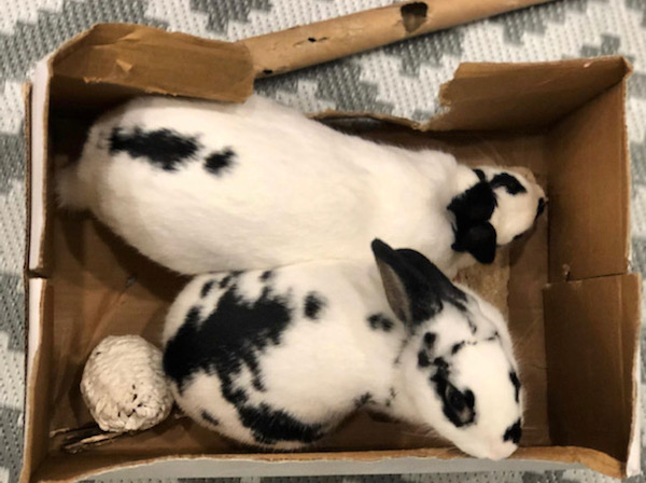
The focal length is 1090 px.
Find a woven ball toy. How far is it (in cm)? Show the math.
Pixel: (126, 385)
Opposite edges: (112, 336), (139, 429)
Size in pixels = √((139 − 112)² + (429 − 336)²) = 97 px
Actual size ≈ 7.8 cm
Distance = focal length × actual size / size in pixels = 1090 × 7.8 / 97 = 87.6 cm
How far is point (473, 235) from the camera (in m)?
0.886
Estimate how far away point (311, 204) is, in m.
0.840
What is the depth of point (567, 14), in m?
1.050
